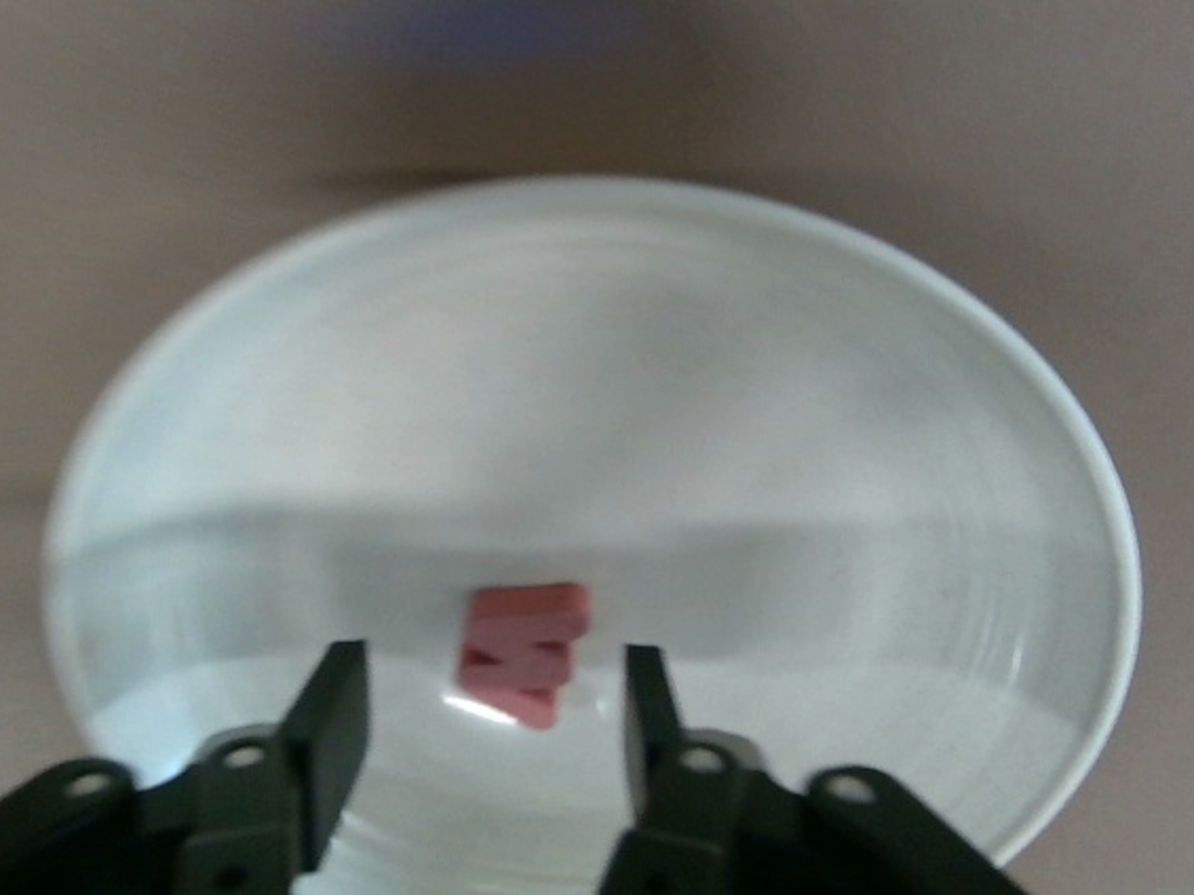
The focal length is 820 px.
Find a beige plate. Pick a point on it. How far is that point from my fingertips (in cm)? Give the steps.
Where the fingertips would meet: at (500, 689), depth ≈ 16.4 cm
Beige plate: at (591, 368), depth ≈ 14.3 cm
Ahead = object depth - fingertip depth = 14.3 - 16.4 = -2.1 cm
Right of the fingertips ≈ 1.7 cm
Down from the fingertips ≈ -6.4 cm
Straight-line distance = sqrt(ahead^2 + right^2 + down^2) = sqrt((-2.1)^2 + 1.7^2 + (-6.4)^2) = 6.9 cm
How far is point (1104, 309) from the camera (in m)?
0.139
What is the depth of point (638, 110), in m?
0.129
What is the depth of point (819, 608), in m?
0.164
